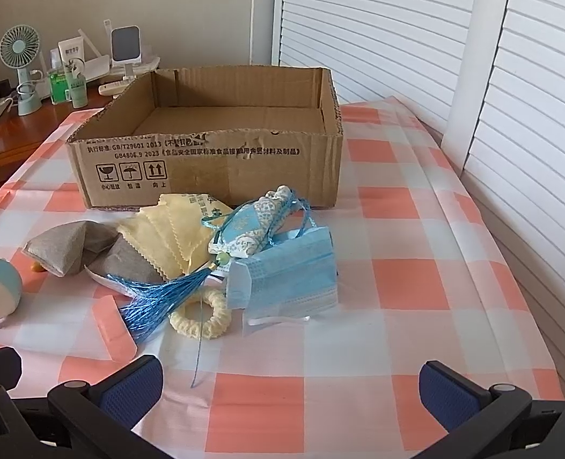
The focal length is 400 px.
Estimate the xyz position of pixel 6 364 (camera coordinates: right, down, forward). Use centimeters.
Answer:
(-11.7, 5.3, 13.1)

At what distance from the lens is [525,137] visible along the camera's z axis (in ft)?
1.255

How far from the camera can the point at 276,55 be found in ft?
3.540

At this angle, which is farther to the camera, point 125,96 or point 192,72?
point 192,72

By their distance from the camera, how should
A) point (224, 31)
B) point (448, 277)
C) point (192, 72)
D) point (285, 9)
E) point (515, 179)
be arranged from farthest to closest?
1. point (224, 31)
2. point (285, 9)
3. point (192, 72)
4. point (515, 179)
5. point (448, 277)

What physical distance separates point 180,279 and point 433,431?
193 millimetres

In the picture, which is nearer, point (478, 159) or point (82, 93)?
point (478, 159)

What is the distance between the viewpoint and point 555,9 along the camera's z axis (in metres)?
0.293

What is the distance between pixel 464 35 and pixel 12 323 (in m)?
0.607

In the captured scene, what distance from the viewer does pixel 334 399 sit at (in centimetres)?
22.2

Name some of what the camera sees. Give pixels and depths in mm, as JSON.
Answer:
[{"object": "empty cardboard box", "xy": [210, 159], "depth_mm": 335}, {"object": "checked tablecloth", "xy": [413, 277], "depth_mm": 304}]

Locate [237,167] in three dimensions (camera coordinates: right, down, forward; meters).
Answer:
(-0.038, -0.053, 0.339)

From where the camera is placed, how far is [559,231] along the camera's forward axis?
1.186ft

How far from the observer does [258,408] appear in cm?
21.7

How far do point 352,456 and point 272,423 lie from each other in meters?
0.049

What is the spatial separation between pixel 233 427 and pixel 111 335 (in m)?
0.108

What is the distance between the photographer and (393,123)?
1.774 ft

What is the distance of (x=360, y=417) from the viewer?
0.692 ft
